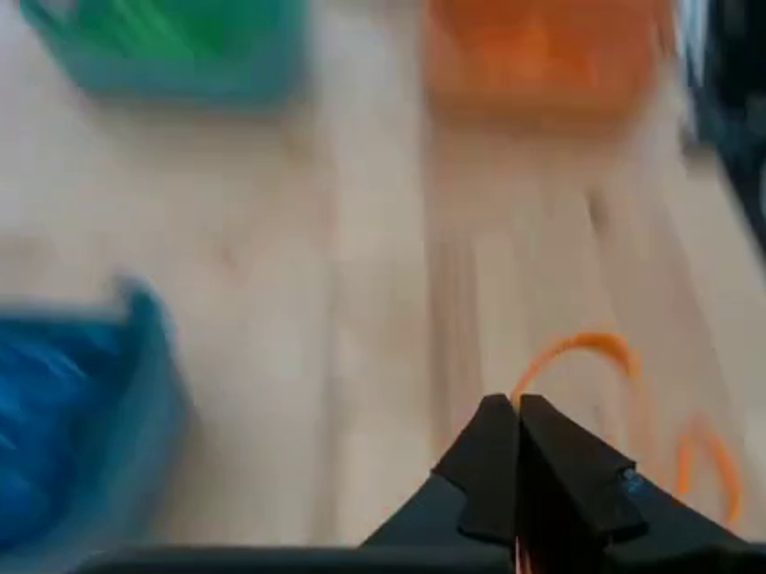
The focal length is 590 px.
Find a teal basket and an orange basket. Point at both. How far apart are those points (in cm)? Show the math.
Teal basket: pixel (125, 57), depth: about 32.0 cm
Orange basket: pixel (520, 44), depth: about 40.9 cm
Gap in the image plane: about 23.2 cm
Depth gap = 40.9 - 32.0 = 8.9 cm
Distance = sqrt(gap in the image plane^2 + depth gap^2) = sqrt(23.2^2 + 8.9^2) = 24.8 cm
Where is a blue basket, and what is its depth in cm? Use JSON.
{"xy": [131, 435], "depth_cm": 23.1}
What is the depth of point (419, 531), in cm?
6.1
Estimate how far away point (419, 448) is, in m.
0.247
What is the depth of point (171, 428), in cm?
24.0
